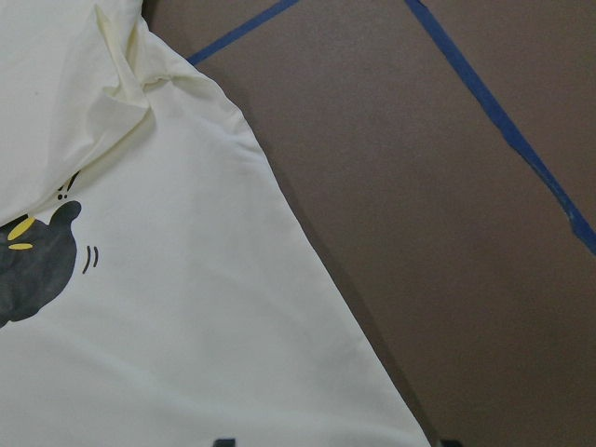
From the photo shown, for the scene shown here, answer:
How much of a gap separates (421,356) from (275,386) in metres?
0.090

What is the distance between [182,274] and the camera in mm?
303

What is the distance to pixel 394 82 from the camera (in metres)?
0.299

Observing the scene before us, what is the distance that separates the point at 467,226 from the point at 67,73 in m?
0.326

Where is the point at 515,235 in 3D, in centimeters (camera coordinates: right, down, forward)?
(12.7, 0.8, 25.3)

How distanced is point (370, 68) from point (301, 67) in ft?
0.170

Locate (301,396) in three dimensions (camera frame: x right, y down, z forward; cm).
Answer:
(0.1, 10.5, 26.1)

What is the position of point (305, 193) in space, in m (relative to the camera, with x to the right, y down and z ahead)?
(0.005, -0.020, 0.296)

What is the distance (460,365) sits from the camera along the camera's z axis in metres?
0.244

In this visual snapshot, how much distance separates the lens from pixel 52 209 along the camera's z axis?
352mm

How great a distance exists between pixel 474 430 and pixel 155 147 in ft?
0.951

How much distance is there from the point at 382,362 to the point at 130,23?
32.8cm

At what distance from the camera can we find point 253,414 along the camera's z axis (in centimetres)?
26.5

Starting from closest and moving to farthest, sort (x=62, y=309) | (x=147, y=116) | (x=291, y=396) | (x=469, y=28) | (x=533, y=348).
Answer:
1. (x=533, y=348)
2. (x=291, y=396)
3. (x=469, y=28)
4. (x=62, y=309)
5. (x=147, y=116)

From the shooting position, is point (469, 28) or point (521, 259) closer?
point (521, 259)

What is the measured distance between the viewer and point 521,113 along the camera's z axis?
270mm

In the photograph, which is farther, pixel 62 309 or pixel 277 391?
pixel 62 309

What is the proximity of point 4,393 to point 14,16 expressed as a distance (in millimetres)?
361

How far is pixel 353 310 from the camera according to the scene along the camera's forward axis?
0.268 m

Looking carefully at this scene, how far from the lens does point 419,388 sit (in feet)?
0.809

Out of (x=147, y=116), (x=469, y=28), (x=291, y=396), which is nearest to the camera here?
(x=291, y=396)

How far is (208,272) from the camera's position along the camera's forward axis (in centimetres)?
29.8
